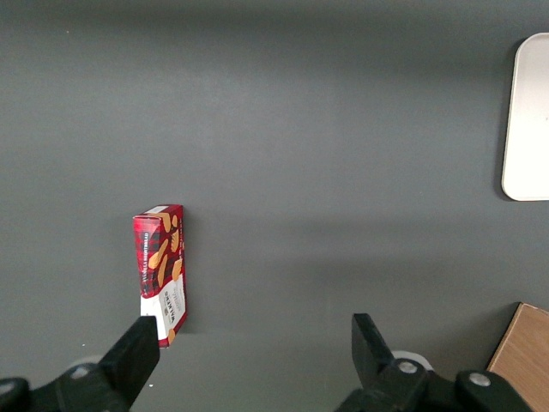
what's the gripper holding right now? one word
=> Nothing
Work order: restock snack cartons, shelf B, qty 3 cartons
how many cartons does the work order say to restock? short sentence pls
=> The work order says to restock 3 cartons.
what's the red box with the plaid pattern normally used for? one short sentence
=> It's normally used for packaging food.
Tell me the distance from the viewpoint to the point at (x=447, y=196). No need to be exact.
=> 0.54 meters
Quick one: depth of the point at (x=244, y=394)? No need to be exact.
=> 0.60 meters
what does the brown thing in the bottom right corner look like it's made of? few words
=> Wood or wood-look board
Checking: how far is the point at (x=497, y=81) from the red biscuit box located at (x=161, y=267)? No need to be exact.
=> 0.58 meters
